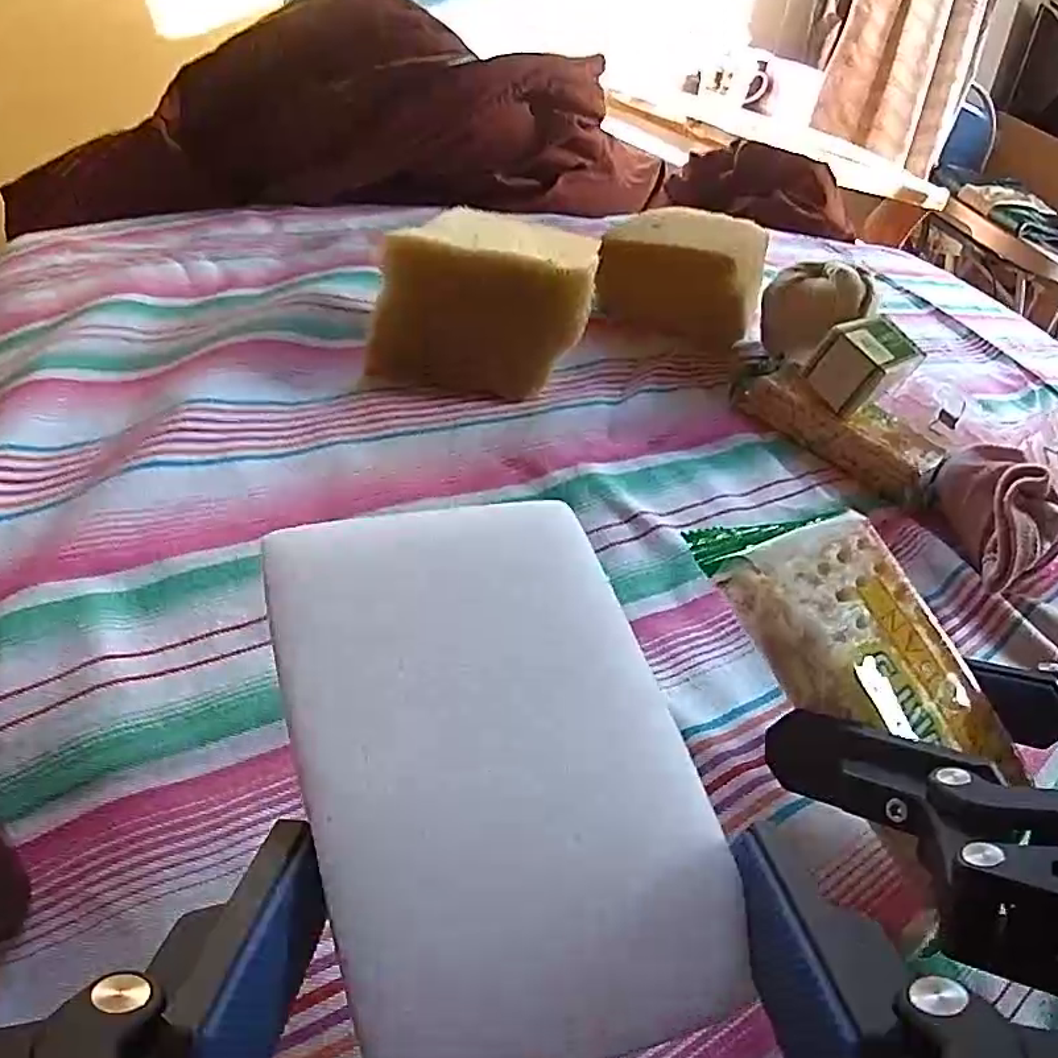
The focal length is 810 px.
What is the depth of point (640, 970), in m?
0.101
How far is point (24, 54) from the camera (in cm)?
61.4
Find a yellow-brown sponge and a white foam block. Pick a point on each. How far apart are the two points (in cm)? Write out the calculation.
Yellow-brown sponge: at (480, 300), depth ≈ 28.8 cm
White foam block: at (532, 889), depth ≈ 10.4 cm
Offset in the image plane ≈ 15.6 cm
Depth offset = 28.8 - 10.4 = 18.4 cm
Distance = sqrt(offset in the image plane^2 + depth offset^2) = sqrt(15.6^2 + 18.4^2) = 24.1 cm
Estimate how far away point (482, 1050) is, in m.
0.093
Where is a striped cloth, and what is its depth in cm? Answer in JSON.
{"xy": [99, 412], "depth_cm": 24.9}
